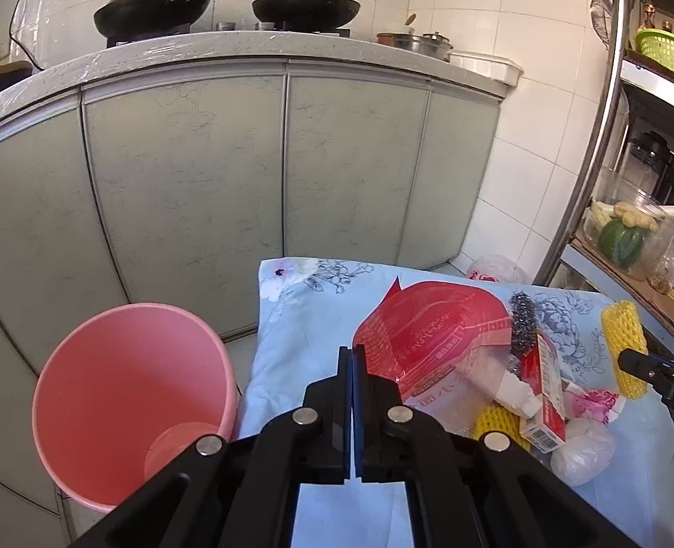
<question>The spot at pixel column 95, row 351 or the spot at pixel column 556, row 64, which one's closer? Use a full sentence.</question>
<answer>Of the spot at pixel column 556, row 64 and the spot at pixel column 95, row 351, the one in front from the camera's view is the spot at pixel column 95, row 351.</answer>
<question>Taking depth into account, what's the distance between the spot at pixel column 556, row 64 and the spot at pixel column 361, row 470, in m? Reply in plain English.</question>
<answer>Straight-line distance, the spot at pixel column 556, row 64 to the spot at pixel column 361, row 470: 1.121 m.</answer>
<question>the depth at the spot at pixel column 438, row 105, in m? Use a full sentence.</question>
<answer>Measured from the camera, the spot at pixel column 438, row 105 is 0.727 m away.</answer>
<question>Is the spot at pixel column 361, row 470 or is the spot at pixel column 449, row 138 the farther one from the camera? Use a full sentence.</question>
<answer>Of the pair the spot at pixel column 361, row 470 and the spot at pixel column 449, row 138, the one farther out is the spot at pixel column 449, row 138.</answer>
